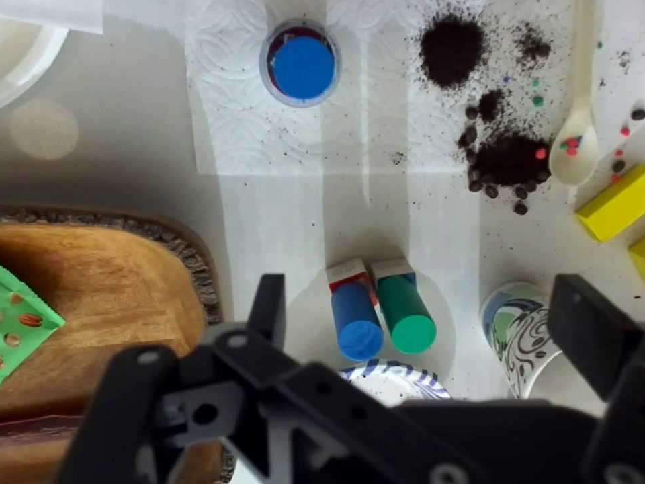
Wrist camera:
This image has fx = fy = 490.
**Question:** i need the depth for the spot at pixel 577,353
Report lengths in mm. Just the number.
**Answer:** 143

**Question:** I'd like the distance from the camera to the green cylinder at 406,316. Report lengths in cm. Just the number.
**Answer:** 30.6

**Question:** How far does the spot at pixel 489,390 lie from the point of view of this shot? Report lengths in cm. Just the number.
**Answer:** 43.8

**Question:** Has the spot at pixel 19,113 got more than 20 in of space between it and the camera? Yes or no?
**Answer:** No.

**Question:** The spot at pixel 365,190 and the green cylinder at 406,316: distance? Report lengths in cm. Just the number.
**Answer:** 10.7

